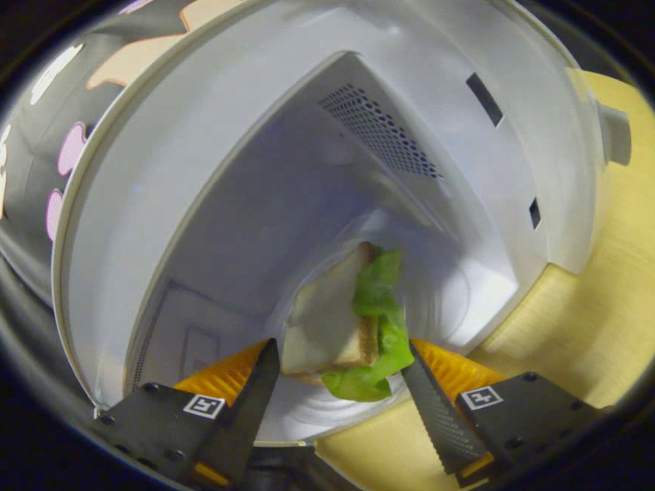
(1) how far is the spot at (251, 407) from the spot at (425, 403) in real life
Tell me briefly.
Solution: Looks like 79 millimeters.
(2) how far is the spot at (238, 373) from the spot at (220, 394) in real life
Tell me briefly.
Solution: Looks like 21 millimeters.
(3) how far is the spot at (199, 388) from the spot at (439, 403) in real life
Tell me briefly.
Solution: Looks like 102 millimeters.
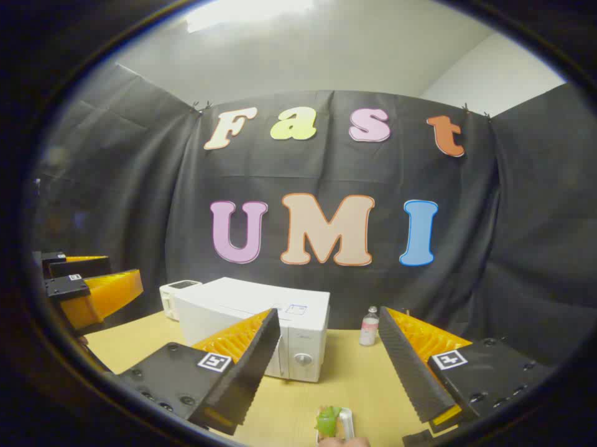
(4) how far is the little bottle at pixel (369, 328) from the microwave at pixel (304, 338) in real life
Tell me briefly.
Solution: Looks like 359 millimeters.
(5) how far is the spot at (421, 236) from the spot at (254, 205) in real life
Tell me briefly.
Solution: Looks like 732 millimeters.
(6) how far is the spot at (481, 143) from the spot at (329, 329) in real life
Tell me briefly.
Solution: Looks like 1290 millimeters.
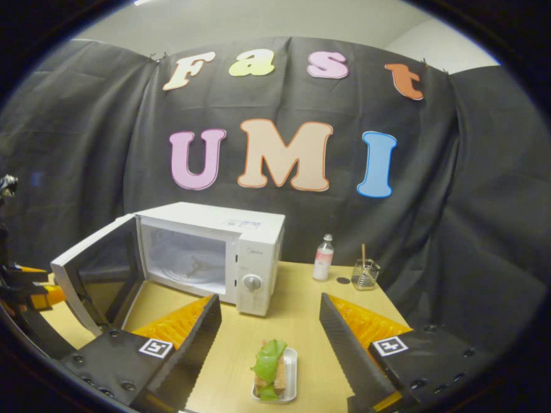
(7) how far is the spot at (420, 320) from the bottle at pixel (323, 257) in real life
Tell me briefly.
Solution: Looks like 758 millimeters.
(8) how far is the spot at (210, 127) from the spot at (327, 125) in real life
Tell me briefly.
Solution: Looks like 498 millimeters.
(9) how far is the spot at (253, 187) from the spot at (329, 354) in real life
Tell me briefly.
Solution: Looks like 714 millimeters.
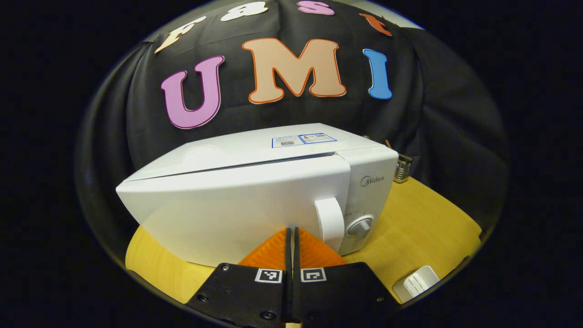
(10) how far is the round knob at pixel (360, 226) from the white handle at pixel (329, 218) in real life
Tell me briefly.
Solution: Looks like 85 millimeters.
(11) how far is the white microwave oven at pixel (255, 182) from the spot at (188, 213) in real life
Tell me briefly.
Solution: Looks like 90 millimeters.
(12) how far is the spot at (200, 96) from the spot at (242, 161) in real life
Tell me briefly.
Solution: Looks like 479 millimeters.
